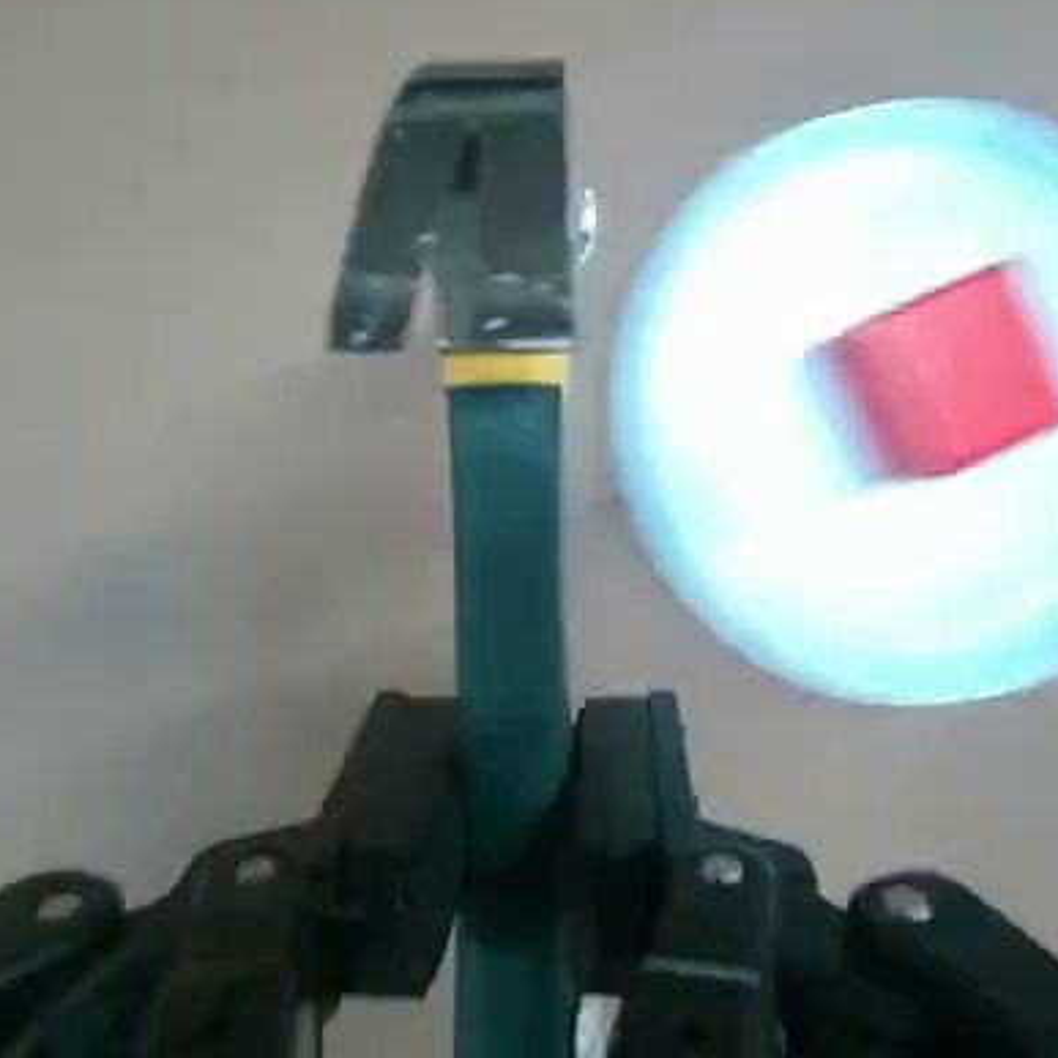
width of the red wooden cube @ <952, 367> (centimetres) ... 5.6
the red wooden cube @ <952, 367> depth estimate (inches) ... 11.6
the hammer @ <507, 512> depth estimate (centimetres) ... 11.6
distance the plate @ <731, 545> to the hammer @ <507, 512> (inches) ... 8.5
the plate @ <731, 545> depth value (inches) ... 12.7
